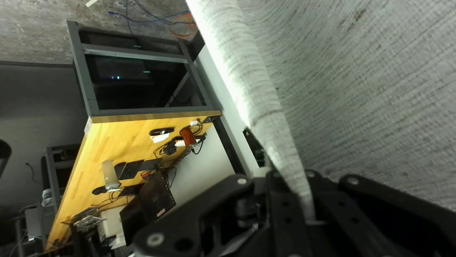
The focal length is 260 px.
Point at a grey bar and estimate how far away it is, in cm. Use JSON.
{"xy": [92, 49], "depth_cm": 166.6}
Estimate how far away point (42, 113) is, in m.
2.33
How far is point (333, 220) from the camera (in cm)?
9.0
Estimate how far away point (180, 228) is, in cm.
9.1
